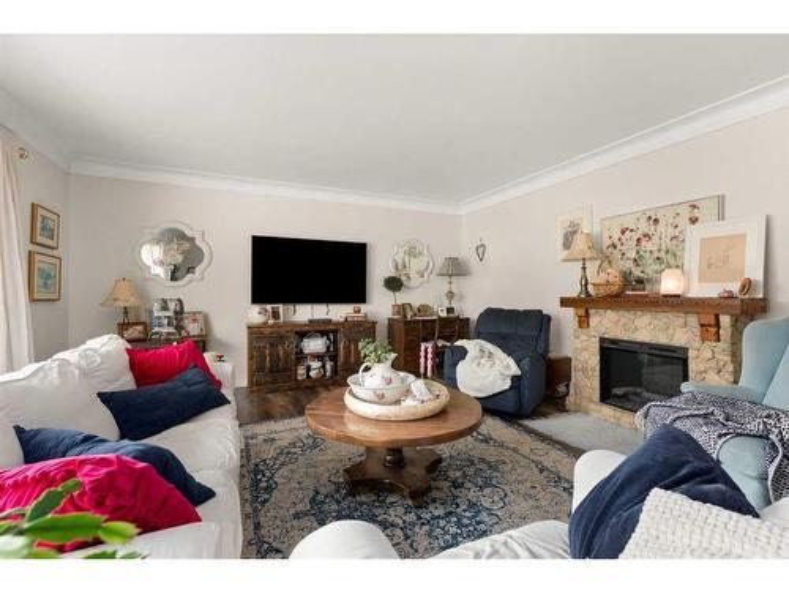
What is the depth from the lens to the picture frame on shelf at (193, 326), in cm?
393.4
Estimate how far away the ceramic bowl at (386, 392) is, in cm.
202.9
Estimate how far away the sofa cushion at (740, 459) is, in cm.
152.2
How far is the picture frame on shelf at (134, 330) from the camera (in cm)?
356.2
